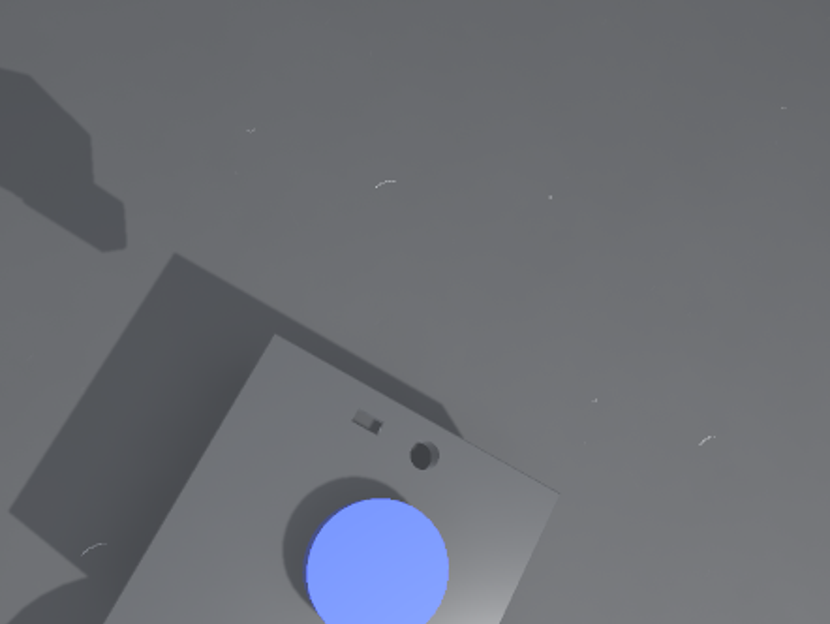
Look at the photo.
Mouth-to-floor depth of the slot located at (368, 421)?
0.5 centimeters
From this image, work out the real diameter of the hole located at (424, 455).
1.1 centimeters
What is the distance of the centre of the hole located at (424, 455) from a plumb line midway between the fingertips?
6.9 centimeters
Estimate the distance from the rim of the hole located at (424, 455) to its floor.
1.2 centimeters
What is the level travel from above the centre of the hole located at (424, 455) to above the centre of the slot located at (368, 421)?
2.4 centimeters
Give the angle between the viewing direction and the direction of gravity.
18 deg
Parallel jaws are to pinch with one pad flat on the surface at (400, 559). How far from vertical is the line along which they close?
0 deg
